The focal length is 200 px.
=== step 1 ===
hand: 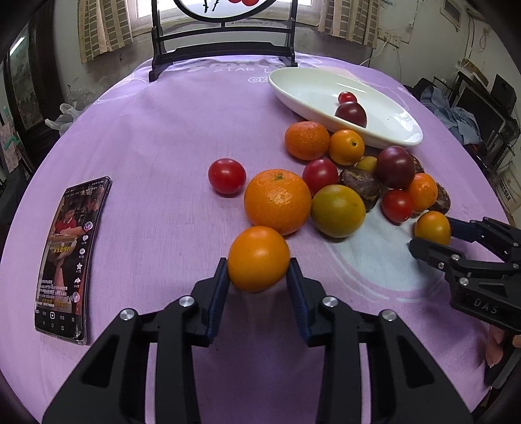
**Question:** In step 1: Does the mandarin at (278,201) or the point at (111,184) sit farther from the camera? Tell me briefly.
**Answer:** The point at (111,184) is farther.

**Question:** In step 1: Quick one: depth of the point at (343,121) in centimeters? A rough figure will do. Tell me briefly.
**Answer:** Depth: 17 centimetres.

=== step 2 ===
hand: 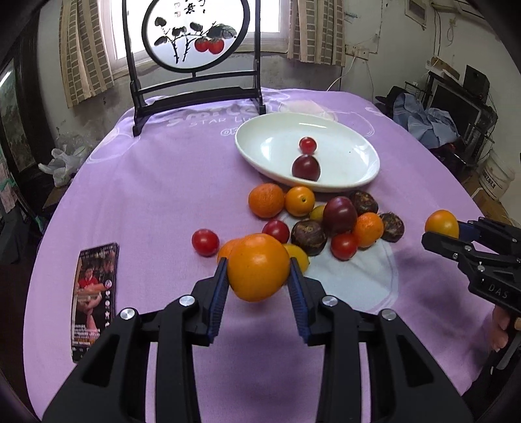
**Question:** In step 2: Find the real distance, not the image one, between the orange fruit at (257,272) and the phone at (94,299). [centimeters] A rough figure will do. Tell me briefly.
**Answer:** It's about 20 centimetres.

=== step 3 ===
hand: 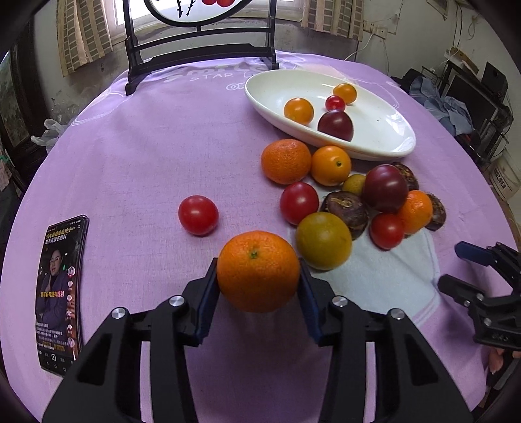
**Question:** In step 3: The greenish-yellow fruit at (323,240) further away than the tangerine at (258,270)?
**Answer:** Yes

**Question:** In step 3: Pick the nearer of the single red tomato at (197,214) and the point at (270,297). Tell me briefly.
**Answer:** It's the point at (270,297).

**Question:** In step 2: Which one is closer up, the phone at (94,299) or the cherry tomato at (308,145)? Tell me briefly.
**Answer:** Going with the phone.

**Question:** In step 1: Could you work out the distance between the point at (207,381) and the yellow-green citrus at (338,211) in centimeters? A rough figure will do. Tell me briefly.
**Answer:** Looks like 13 centimetres.

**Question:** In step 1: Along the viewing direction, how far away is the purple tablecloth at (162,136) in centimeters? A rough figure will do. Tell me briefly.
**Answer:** It's 20 centimetres away.

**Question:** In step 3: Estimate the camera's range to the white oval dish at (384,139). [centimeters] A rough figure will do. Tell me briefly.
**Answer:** 23 centimetres from the camera.

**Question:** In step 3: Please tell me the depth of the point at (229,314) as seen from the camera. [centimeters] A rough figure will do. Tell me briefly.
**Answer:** Roughly 12 centimetres from the viewpoint.

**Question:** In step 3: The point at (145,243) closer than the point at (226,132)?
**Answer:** Yes

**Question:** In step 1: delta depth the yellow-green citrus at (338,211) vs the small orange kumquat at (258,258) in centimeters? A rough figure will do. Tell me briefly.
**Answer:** Just about 2 centimetres.

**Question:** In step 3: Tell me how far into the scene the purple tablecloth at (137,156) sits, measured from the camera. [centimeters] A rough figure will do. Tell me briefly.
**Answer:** Estimated at 20 centimetres.

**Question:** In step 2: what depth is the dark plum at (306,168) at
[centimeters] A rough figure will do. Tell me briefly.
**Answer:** Roughly 26 centimetres.

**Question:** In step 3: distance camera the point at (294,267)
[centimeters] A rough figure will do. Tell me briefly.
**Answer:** The point at (294,267) sits about 10 centimetres away.

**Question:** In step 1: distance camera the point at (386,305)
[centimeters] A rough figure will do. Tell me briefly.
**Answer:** 11 centimetres from the camera.

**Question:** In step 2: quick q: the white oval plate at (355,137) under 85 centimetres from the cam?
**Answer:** Yes

